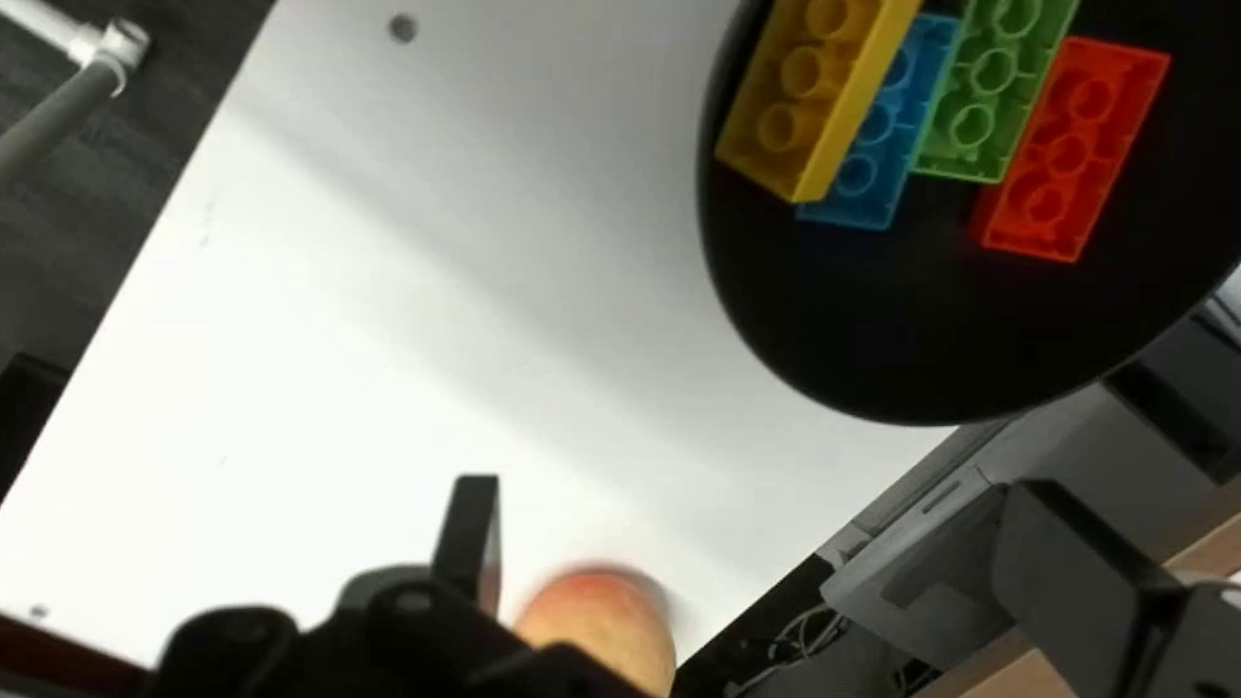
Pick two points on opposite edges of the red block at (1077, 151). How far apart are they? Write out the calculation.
True size ≈ 3.0 cm
Edges: (1027, 128), (1119, 172)
Size in the image = sqrt((1119 - 1027)^2 + (172 - 128)^2) = 102 px
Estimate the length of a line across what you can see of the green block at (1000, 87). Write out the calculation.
True size ≈ 2.8 cm
Edges: (945, 69), (1037, 100)
Size in the image = sqrt((1037 - 945)^2 + (100 - 69)^2) = 97 px
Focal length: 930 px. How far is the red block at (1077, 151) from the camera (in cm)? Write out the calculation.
Distance = focal length * true size / size in the image = 930 * 3.0 / 102 = 27.4 cm
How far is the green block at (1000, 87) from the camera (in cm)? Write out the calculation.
Distance = focal length * true size / size in the image = 930 * 2.8 / 97 = 26.8 cm
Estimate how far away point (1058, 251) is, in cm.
29.2
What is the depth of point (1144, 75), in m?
0.269
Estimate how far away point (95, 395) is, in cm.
34.8
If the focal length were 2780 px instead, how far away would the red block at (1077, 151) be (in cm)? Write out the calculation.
Distance = focal length * true size / size in the image = 2780 * 3.0 / 102 = 81.8 cm
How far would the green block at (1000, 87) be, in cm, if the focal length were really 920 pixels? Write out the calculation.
Distance = focal length * true size / size in the image = 920 * 2.8 / 97 = 26.6 cm
